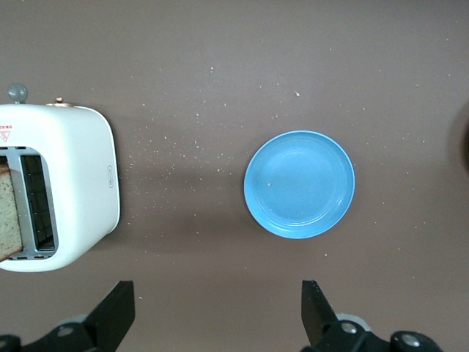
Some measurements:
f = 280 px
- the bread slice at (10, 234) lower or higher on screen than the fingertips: Higher.
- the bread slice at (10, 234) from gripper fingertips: 33 cm.
